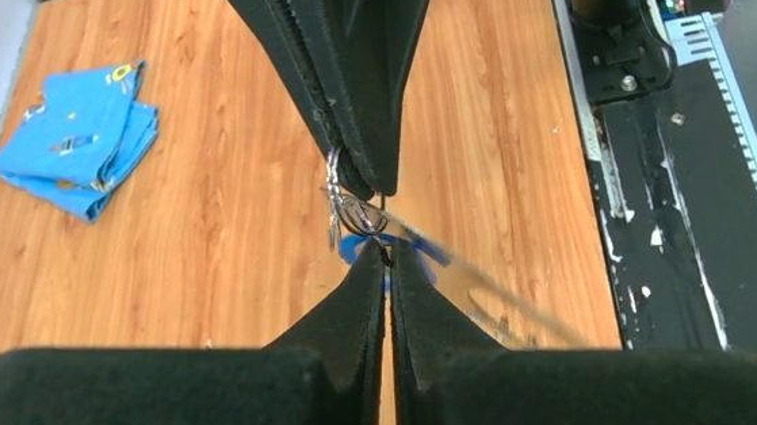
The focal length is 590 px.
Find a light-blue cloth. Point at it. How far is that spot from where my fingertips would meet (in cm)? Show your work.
Where the fingertips would meet: pixel (388, 246), depth ≈ 14.9 cm
Light-blue cloth: pixel (79, 144), depth ≈ 67.1 cm
Forward = object depth - fingertip depth = 67.1 - 14.9 = 52.2 cm
Right of the fingertips ≈ -35.9 cm
Down from the fingertips ≈ -5.3 cm
Total distance = sqrt(forward^2 + right^2 + down^2) = sqrt(52.2^2 + (-35.9)^2 + (-5.3)^2) = 63.6 cm
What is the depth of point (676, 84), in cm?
49.9
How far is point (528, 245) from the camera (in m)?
0.483
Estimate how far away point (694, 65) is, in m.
0.502
